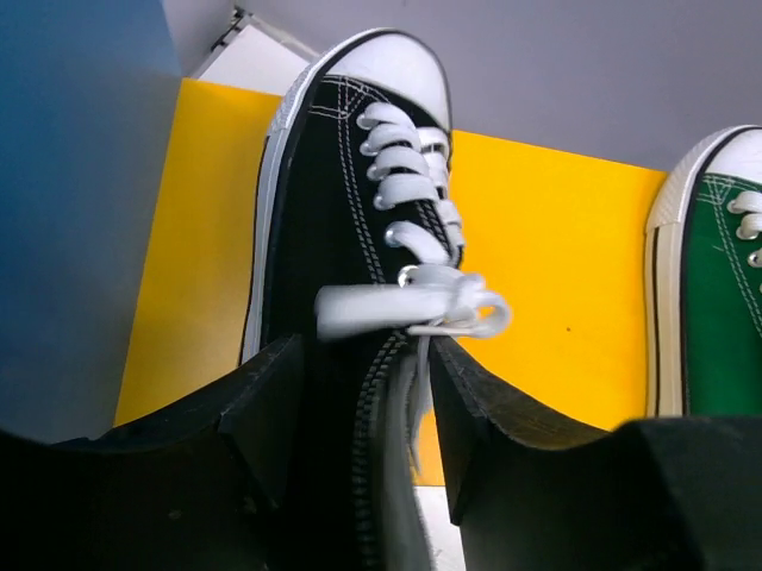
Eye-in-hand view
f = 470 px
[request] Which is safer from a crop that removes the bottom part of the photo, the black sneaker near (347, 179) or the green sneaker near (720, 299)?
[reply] the black sneaker
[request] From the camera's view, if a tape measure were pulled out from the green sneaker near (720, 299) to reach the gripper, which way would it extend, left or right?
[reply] left
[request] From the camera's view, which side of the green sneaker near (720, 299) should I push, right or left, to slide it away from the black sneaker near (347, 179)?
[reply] left
